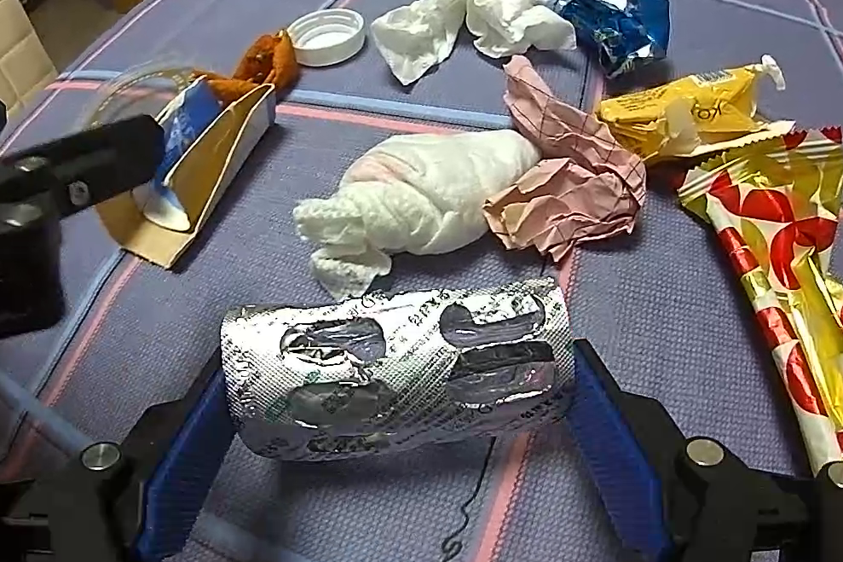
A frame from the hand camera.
open gripper how much for the wadded white tissue (centimeters)?
Answer:
4.2 centimetres
What's nearer the camera in this picture, the red-gold wrapper at (821, 342) or the yellow wrapper at (693, 112)?
Answer:
The red-gold wrapper
Which one is farther, camera-wise: the silver foil blister pack or the wadded white tissue?
Answer:
The wadded white tissue
Taking depth into account, what's the distance between the red-gold wrapper at (821, 342) and the yellow wrapper at (693, 112) (centimeters)?
Answer:
9.8 centimetres
